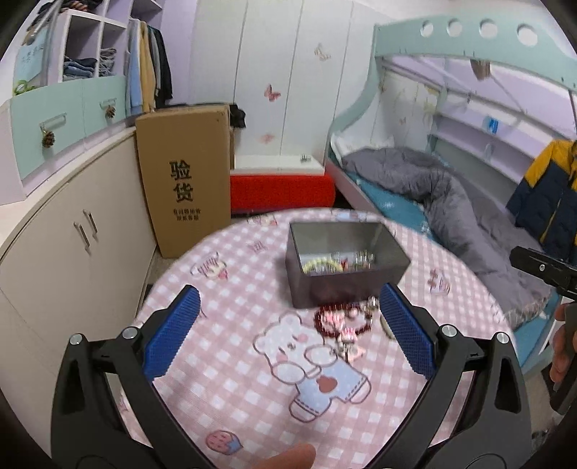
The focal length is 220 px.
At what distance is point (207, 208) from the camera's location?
1.095m

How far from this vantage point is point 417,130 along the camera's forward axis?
1.813 metres

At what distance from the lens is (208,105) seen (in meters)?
1.237

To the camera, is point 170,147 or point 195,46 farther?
point 195,46

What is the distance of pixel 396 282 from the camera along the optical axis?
0.260 metres

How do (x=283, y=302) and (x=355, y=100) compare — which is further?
(x=355, y=100)

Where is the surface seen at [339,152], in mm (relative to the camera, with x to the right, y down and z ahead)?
(371, -534, 1602)

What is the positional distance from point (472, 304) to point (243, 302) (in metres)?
0.367

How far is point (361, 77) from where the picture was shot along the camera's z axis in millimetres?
1463

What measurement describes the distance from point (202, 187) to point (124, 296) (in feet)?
2.090

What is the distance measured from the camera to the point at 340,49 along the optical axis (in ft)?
4.288

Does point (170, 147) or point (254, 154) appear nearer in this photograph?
point (170, 147)

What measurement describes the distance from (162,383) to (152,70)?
1.350m

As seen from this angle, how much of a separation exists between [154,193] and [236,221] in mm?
679

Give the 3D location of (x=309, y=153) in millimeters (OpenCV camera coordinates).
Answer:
(159, -577, 1787)

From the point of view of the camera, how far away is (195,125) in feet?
2.742

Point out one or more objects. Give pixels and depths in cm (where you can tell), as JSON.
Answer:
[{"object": "dark red bead bracelet", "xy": [338, 319]}, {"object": "yellowish bead strand", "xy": [321, 265]}, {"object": "dark metal tin", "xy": [346, 267]}, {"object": "pink checked tablecloth", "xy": [224, 378], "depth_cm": 17.3}]

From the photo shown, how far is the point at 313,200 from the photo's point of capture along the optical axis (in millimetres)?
1628
